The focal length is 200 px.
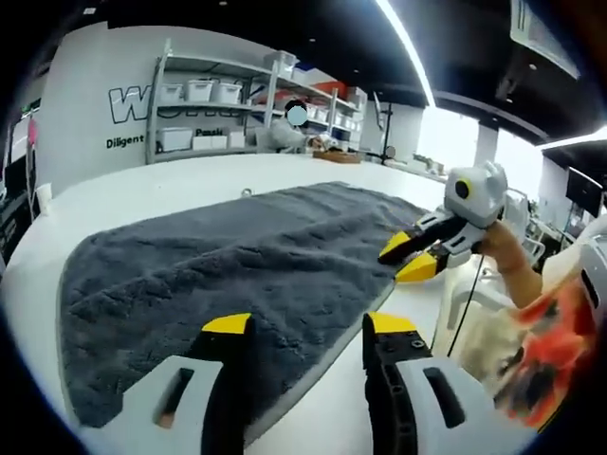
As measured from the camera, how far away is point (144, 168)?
2.224 ft

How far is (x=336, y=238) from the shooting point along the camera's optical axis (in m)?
0.27

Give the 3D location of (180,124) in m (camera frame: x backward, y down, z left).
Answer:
(-2.022, -1.363, 1.675)

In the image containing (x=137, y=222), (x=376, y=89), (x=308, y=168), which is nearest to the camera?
(x=137, y=222)

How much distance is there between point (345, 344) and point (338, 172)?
0.80 meters

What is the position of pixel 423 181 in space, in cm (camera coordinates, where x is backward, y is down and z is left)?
(-122.7, -32.6, -82.1)

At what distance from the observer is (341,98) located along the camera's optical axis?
421.5cm

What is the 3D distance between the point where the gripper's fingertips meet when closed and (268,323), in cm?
3.4

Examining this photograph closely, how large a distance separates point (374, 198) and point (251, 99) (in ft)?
10.12

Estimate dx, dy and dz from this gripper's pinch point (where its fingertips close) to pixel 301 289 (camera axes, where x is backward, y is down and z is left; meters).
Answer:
(-0.049, 0.005, 0.003)

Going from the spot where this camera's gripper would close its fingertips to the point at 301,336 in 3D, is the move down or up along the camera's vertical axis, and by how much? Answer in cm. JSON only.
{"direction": "down", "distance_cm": 2.7}

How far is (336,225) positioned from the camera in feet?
1.00

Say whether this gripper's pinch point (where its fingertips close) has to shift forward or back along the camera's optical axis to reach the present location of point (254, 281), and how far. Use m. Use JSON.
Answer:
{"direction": "forward", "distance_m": 0.049}

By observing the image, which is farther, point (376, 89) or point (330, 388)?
point (376, 89)

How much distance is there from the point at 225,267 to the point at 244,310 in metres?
0.05

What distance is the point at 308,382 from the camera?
0.322ft

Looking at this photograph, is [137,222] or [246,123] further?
[246,123]

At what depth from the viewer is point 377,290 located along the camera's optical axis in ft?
0.60

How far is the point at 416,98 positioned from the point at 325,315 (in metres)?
6.17

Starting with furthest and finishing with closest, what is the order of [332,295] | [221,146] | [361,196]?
[221,146] > [361,196] > [332,295]

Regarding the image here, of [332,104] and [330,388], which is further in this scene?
[332,104]

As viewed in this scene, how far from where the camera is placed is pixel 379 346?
0.07m

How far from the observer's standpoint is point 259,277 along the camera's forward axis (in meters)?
0.18

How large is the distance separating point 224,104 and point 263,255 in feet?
7.77

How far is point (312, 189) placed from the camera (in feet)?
1.65

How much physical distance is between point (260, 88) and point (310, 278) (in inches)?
137.87

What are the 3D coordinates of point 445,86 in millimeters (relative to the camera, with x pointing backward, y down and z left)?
(-2950, -3267, -3200)
